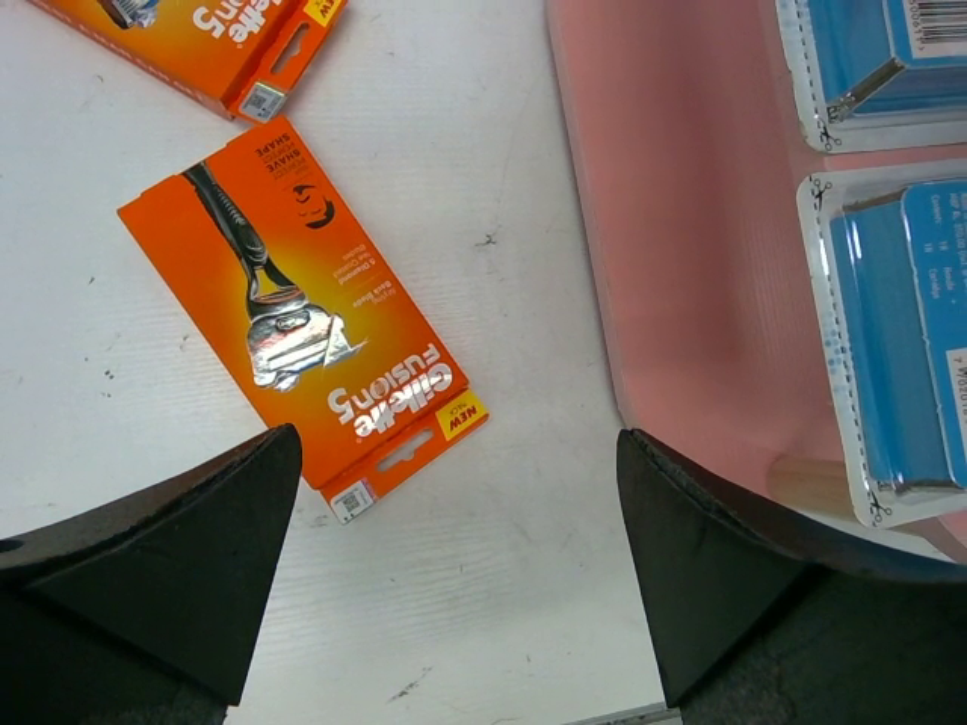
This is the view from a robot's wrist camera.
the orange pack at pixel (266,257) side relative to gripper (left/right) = left
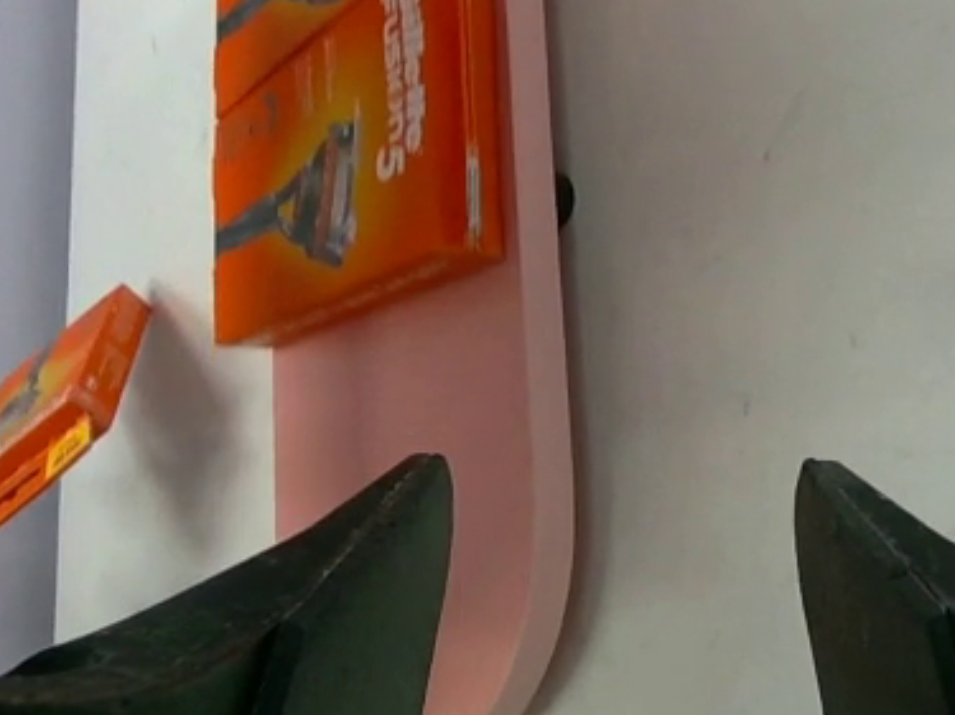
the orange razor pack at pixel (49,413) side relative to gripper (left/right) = left
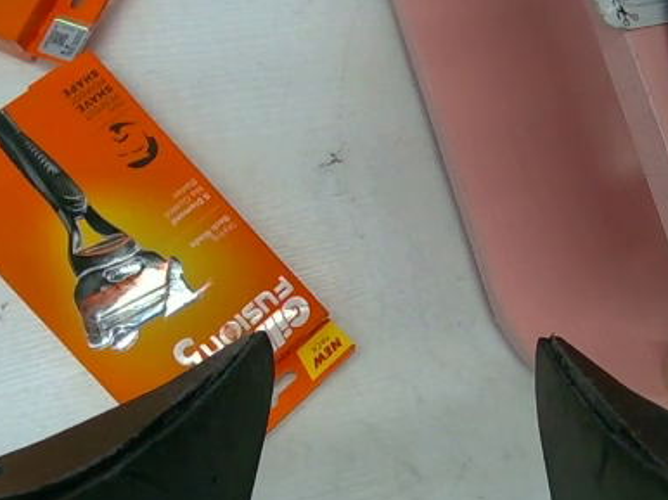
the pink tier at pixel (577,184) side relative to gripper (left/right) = right
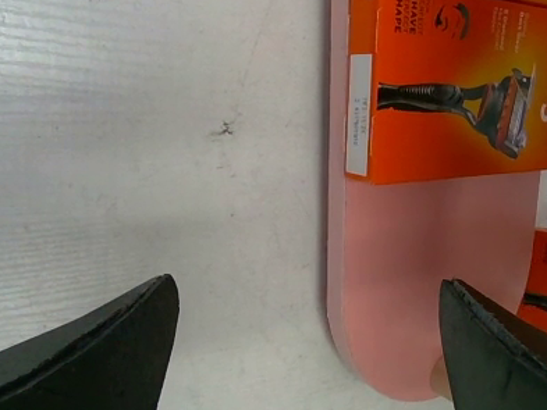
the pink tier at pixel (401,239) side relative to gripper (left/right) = right
